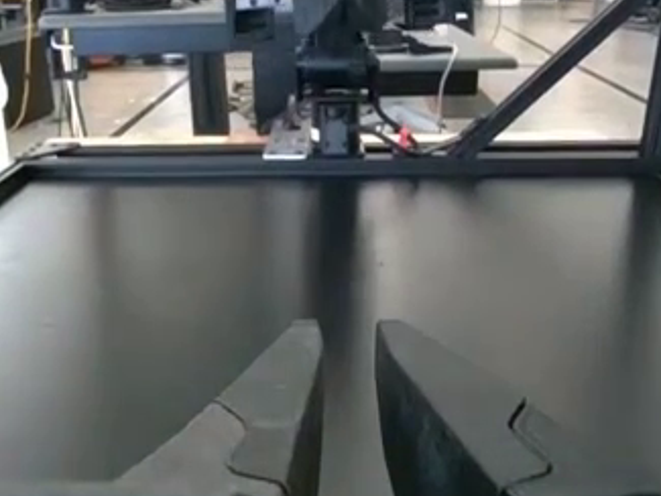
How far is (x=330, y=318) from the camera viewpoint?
1.535 ft

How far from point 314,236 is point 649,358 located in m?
0.288

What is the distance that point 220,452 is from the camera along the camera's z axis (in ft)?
0.206

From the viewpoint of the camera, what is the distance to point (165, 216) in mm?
640

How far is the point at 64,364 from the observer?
41.1cm

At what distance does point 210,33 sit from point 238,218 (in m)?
0.551

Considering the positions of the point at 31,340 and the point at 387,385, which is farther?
the point at 31,340

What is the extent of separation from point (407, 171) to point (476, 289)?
27.6cm

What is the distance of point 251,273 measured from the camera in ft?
1.740

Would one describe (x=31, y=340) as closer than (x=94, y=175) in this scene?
Yes

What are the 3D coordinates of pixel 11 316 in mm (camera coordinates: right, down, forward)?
(-233, 49, 465)

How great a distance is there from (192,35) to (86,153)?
1.213 ft

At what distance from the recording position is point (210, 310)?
0.478 meters

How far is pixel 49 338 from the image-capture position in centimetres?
43.8

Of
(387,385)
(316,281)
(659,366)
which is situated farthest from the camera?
(316,281)

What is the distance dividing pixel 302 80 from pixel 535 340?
40.0 cm

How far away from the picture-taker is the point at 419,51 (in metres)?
1.156

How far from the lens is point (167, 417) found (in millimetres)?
367

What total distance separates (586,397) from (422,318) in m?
0.121

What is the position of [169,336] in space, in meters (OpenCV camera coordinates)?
(-0.110, 0.060, 0.442)

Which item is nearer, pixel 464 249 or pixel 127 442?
pixel 127 442

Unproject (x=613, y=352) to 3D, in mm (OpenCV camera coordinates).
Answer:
(179, 66, 431)

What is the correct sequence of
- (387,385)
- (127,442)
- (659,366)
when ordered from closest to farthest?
(387,385)
(127,442)
(659,366)
